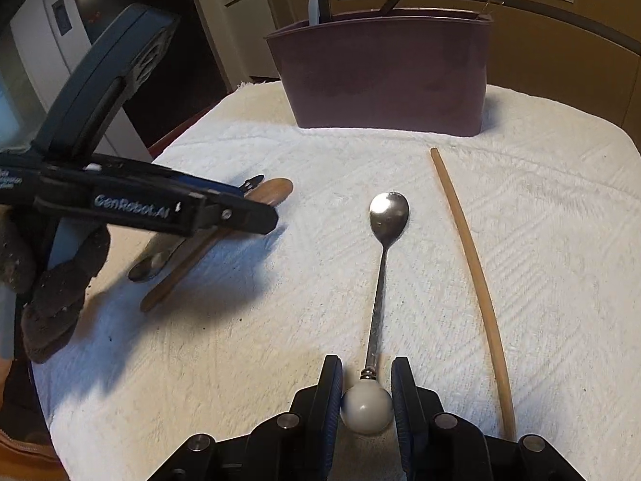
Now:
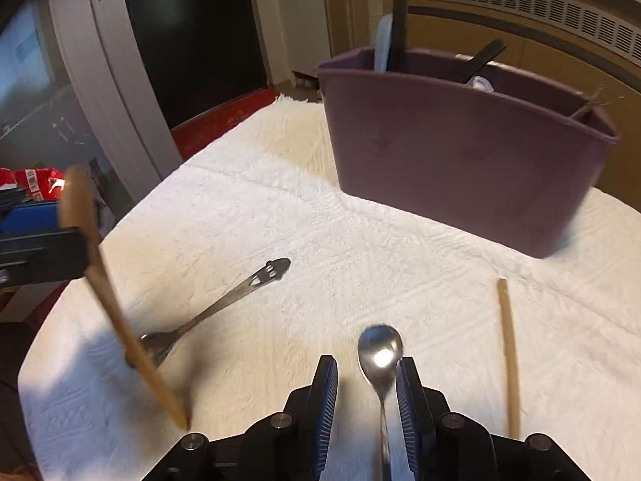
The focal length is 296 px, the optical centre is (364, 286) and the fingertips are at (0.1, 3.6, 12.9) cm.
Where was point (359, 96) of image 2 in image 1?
[298, 47]
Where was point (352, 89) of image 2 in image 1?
[292, 42]
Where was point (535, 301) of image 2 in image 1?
[466, 159]
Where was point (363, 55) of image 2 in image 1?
[300, 24]
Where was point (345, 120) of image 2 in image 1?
[291, 68]
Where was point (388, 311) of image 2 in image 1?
[342, 183]
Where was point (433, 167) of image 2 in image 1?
[362, 83]
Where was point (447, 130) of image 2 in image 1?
[365, 53]
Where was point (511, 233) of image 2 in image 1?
[440, 124]
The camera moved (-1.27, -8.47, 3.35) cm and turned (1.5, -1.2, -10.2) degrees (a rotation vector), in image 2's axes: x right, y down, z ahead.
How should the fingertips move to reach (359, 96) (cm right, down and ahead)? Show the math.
In image 1: (298, 47)
Lens distortion: too large to triangulate
Depth by eye ≈ 15.3 cm
Right of the camera ≈ -0.3 cm
Down from the camera ≈ -11.5 cm
Offset = (right, down, depth) − fingertips = (-0.3, -11.5, 15.3) − (0.1, 3.6, 12.9) = (-0.4, -15.1, 2.4) cm
Is that point where the fingertips would close? no
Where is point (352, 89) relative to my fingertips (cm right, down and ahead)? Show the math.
In image 1: (292, 42)
Lens distortion: too large to triangulate
Depth by eye ≈ 15.0 cm
Right of the camera ≈ -0.8 cm
Down from the camera ≈ -12.0 cm
Offset = (right, down, depth) − fingertips = (-0.8, -12.0, 15.0) − (0.1, 3.6, 12.9) = (-0.9, -15.6, 2.1) cm
Is that point where the fingertips would close? no
